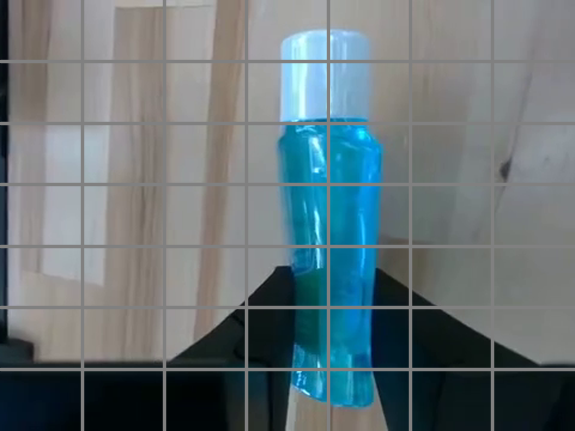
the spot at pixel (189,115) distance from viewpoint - 140 mm.
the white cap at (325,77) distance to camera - 90 mm.
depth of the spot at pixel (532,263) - 111 mm.
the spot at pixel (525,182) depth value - 110 mm.
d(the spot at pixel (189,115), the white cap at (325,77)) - 67 mm.
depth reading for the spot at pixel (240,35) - 132 mm.
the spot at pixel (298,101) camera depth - 92 mm.
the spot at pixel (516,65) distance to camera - 108 mm.
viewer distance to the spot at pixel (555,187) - 108 mm.
